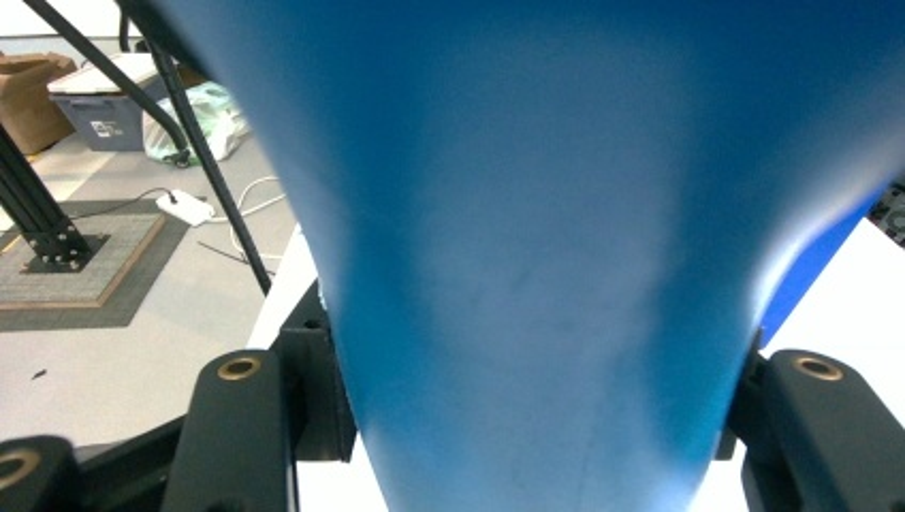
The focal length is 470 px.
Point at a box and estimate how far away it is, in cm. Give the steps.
Position in the image: (33, 120)
Edge pixels: (37, 54), (37, 150)
Size in pixels = 150 − 54 = 96 px
Physical size ≈ 43.3 cm
Depth = focal length × physical size / size in pixels = 470 × 43.3 / 96 = 212.0 cm
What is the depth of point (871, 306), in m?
0.37
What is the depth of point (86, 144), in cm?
203.6
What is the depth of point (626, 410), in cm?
6.1
